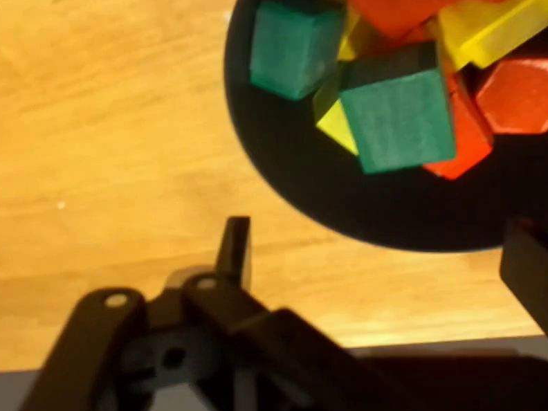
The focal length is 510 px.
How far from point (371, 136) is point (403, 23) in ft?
0.144

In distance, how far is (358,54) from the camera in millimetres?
202

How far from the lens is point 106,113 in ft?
0.954

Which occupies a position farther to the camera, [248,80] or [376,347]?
[376,347]

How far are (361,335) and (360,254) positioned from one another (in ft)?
0.353

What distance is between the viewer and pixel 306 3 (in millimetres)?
181

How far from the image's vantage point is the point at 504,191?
0.214 meters

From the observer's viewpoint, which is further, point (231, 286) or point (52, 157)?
point (52, 157)

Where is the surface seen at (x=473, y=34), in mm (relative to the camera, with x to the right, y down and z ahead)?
(72, -62, 180)

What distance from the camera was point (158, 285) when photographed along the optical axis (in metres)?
0.411

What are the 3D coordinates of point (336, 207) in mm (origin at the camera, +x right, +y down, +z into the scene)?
(26, 1, 212)

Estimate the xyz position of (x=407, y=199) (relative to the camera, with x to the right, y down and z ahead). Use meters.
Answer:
(0.059, -0.003, 0.222)

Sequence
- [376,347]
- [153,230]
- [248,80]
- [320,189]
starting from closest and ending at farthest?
1. [248,80]
2. [320,189]
3. [153,230]
4. [376,347]

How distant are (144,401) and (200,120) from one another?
19.5 cm

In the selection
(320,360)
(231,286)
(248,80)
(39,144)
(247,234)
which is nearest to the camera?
(320,360)

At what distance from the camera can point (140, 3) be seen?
241mm

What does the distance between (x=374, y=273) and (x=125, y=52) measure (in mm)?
221

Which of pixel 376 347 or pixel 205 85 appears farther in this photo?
pixel 376 347

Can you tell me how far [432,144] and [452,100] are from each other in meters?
0.024

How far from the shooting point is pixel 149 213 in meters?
0.349

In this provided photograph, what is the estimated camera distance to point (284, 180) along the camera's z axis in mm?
202

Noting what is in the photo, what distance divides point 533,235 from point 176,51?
0.617ft

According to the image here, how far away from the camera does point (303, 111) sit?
0.726 feet
